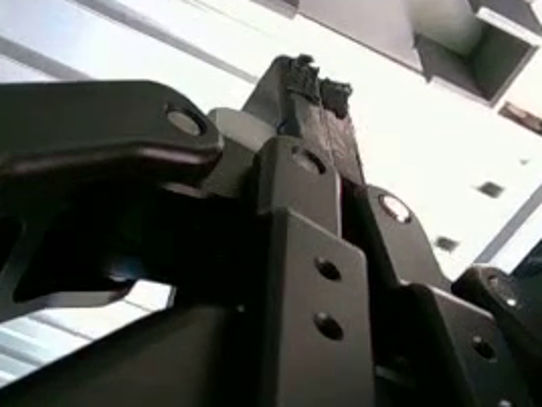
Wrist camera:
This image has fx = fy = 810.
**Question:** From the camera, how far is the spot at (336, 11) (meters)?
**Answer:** 0.357 m, roughly.

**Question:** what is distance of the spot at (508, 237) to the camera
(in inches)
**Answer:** I'd say 17.1 in.

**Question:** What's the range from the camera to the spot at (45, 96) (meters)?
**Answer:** Looks like 0.107 m.

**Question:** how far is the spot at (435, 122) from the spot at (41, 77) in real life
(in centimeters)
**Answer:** Best guess: 19.0 cm.

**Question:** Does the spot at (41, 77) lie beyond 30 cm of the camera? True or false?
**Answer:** True

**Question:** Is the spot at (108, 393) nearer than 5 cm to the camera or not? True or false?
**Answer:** False

